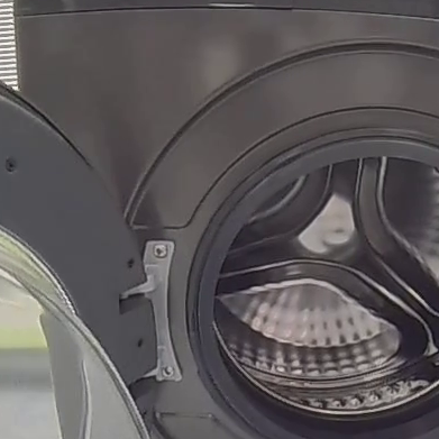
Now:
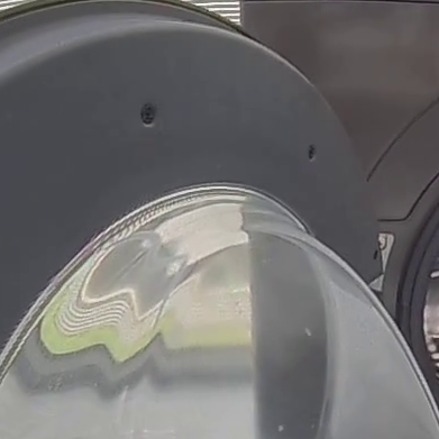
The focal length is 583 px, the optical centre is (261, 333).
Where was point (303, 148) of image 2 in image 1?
out of view
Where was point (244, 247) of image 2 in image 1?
out of view
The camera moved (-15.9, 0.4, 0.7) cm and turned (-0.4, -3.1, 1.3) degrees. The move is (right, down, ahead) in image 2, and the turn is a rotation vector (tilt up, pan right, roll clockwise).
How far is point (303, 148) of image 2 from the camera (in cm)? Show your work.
Same point in image 1: out of view, so can't triangulate
Depth by eye: about 31.3 cm
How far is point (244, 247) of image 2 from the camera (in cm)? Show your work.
Same point in image 1: out of view, so can't triangulate
Depth by eye: about 26.6 cm
